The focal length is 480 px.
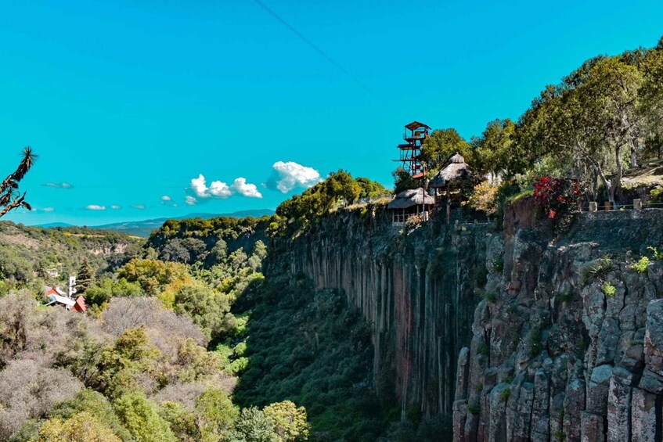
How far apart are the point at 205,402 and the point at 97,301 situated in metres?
33.1

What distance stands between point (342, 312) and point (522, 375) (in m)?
34.8

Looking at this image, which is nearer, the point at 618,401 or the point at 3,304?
the point at 618,401

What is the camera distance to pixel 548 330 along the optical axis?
1511 cm

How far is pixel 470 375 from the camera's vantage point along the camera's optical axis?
19047 millimetres

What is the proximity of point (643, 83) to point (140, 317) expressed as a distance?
41.6 meters

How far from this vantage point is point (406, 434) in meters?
24.1

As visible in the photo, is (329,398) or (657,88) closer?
(657,88)

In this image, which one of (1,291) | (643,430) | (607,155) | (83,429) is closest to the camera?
(643,430)

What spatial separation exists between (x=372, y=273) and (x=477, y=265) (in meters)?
17.3

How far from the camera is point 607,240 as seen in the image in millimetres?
14820

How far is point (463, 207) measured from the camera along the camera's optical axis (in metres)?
31.0

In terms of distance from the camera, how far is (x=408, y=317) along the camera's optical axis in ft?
105

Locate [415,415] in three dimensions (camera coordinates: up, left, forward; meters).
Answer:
(-11.36, -4.88, 27.86)

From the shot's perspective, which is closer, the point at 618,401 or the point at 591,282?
the point at 618,401

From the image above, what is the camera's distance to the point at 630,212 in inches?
581

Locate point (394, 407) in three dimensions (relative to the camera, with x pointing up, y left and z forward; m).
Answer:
(-12.36, -4.15, 31.69)

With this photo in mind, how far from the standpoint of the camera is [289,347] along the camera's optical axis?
154ft

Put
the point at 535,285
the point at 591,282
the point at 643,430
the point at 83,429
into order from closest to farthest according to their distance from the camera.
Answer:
the point at 643,430 → the point at 591,282 → the point at 535,285 → the point at 83,429

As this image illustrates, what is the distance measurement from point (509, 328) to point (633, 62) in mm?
21584

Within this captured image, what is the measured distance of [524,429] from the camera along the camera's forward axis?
14.3 m

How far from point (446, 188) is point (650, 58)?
1503 centimetres

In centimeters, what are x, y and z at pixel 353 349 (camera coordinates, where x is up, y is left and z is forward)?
(-1092, -186, 4062)
